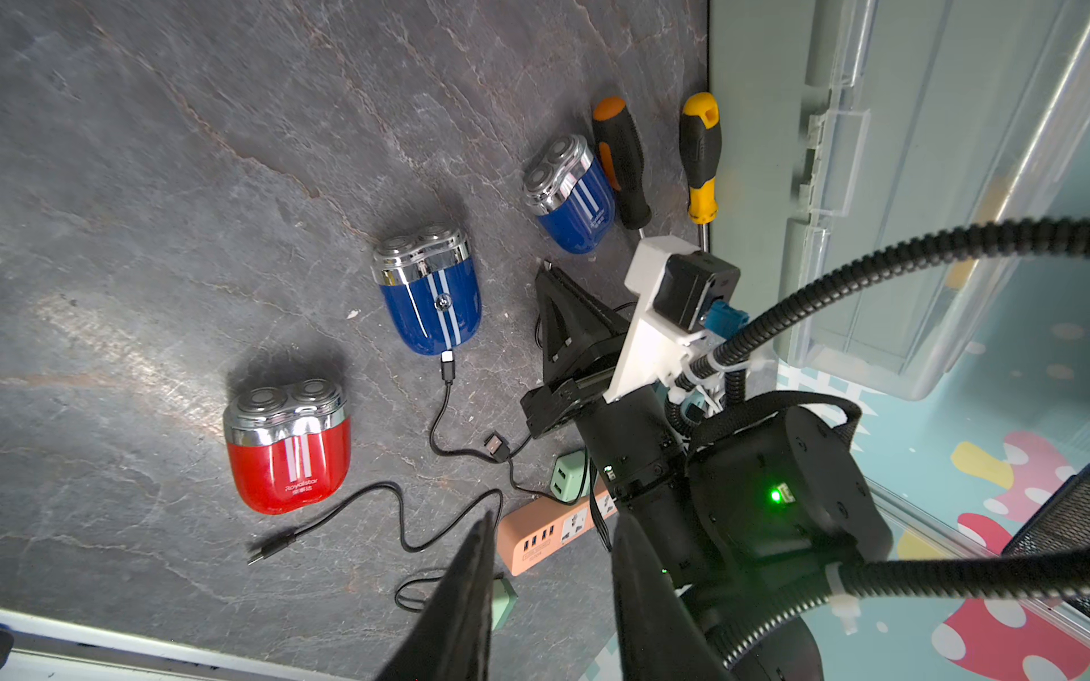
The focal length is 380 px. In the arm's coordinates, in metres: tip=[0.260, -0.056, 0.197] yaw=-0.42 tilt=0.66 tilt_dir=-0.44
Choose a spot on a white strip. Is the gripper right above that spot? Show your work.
White strip: at (440, 270)
Where the gripper would land: (359, 302)
Offset right in the image ≈ 0.040 m
Offset up in the image ≈ 0.019 m
Image right, in the arm's axes = (cos(yaw), sin(yaw)) = (cos(-0.42), sin(-0.42)) = (0.913, -0.408)
Image up, in the arm's axes = (-sin(yaw), cos(yaw)) = (0.408, 0.913)
Move = offset right × image right + offset up × image up = 0.040 × (0.913, -0.408) + 0.019 × (0.408, 0.913) = (0.044, 0.001) m
Target = tip + move = (0.260, -0.056) + (0.044, 0.001) = (0.304, -0.055) m
Distance to move = √(0.044² + 0.001²) = 0.044 m
Lined up (within 0.02 m)? 0.044 ≥ 0.02, so no
